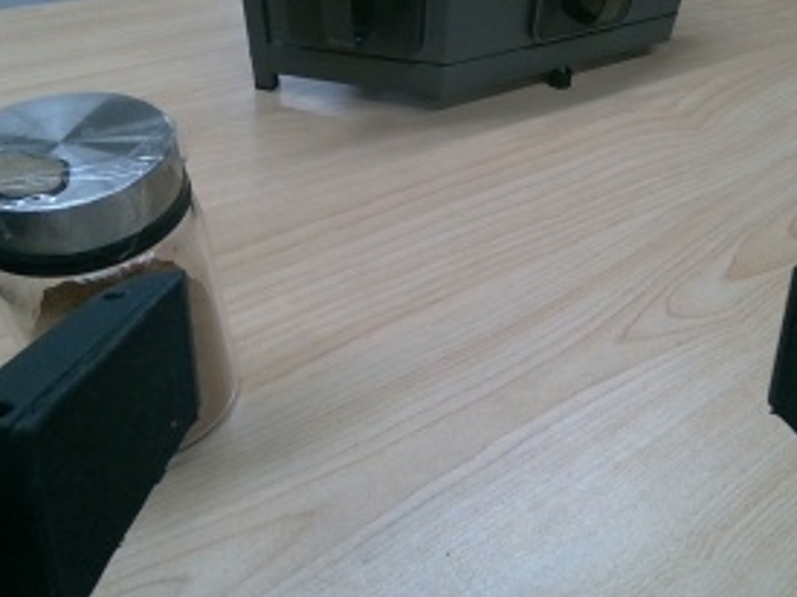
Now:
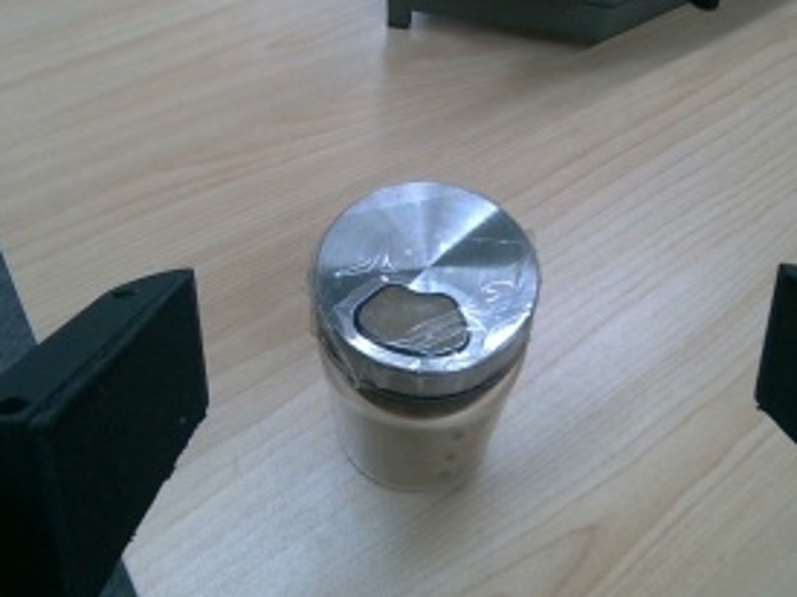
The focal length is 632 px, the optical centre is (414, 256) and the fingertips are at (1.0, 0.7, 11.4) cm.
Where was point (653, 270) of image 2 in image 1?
[449, 283]
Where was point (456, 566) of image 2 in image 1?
[144, 543]
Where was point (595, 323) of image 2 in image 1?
[375, 323]
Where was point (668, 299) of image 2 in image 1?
[457, 307]
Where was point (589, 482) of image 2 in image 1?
[322, 468]
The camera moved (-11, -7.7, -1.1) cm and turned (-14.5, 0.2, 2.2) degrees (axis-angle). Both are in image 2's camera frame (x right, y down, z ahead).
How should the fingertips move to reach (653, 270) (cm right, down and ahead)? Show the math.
Match in image 1: (449, 283)
Lens distortion: small
With the camera's turn undone = (449, 283) rotated by (14.5, -0.2, -2.2) degrees = (445, 120)
Shift in x = 445 - 653 = -208 px
Pixels from centre = 445 - 414 = 31 px
Depth = (focal length * move right - pixels from centre * move ahead) / shift = (632 * (-11) - 31 * (-1.1)) / (-208) = (-6952 - (-34.1)) / (-208) = -6917.9 / (-208) = 33.3 cm
Right of the camera = (x - centre x) * depth / focal length = (653 - 414) * 33.3 / 632 = 12.6 cm
Down from the camera = (y - centre y) * depth / focal length = (270 - 256) * 33.3 / 632 = 0.7 cm
Offset = (right, down, depth) - fingertips = (12.6, 0.7, 33.3) - (1.0, 0.7, 11.4) = (11.6, 0.0, 21.9) cm
Would the fingertips close on that exact spot? no
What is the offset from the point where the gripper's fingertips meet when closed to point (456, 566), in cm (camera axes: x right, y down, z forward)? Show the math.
Match in image 1: (144, 543)
Lens distortion: small
With the camera's turn undone = (144, 543) rotated by (14.5, -0.2, -2.2) degrees = (170, 376)
Shift in x = 170 - 456 = -286 px
Pixels from centre = 170 - 414 = -244 px
Depth = (focal length * move right - pixels from centre * move ahead) / shift = (632 * (-11) - (-244) * (-1.1)) / (-286) = (-6952 - 268.4) / (-286) = -7220.4 / (-286) = 25.2 cm
Right of the camera = (x - centre x) * depth / focal length = (456 - 414) * 25.2 / 632 = 1.7 cm
Down from the camera = (y - centre y) * depth / focal length = (566 - 256) * 25.2 / 632 = 12.4 cm
Offset = (right, down, depth) - fingertips = (1.7, 12.4, 25.2) - (1.0, 0.7, 11.4) = (0.7, 11.7, 13.8) cm
Would the fingertips close on that exact spot? no
